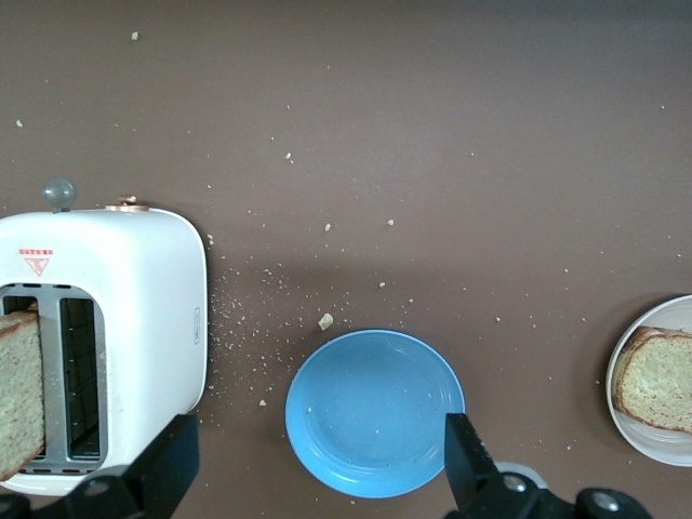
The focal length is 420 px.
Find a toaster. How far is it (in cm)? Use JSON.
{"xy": [114, 276], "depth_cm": 30.2}
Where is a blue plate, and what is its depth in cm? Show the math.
Position in the image: (371, 397)
Edges: (342, 490), (402, 334)
Span in pixels = sqrt((402 - 342)^2 + (490 - 334)^2) = 167 px
True span: about 19.5 cm
Depth = focal length * true span / span in pixels = 420 * 19.5 / 167 = 49.0 cm
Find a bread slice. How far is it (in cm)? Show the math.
Position in the image: (652, 375)
Edges: (652, 328), (652, 425)
Span in pixels = 425 - 328 = 97 px
True span: about 11.0 cm
Depth = focal length * true span / span in pixels = 420 * 11.0 / 97 = 47.6 cm
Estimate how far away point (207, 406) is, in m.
0.482
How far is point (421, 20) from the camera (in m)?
0.425
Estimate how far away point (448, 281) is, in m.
0.462
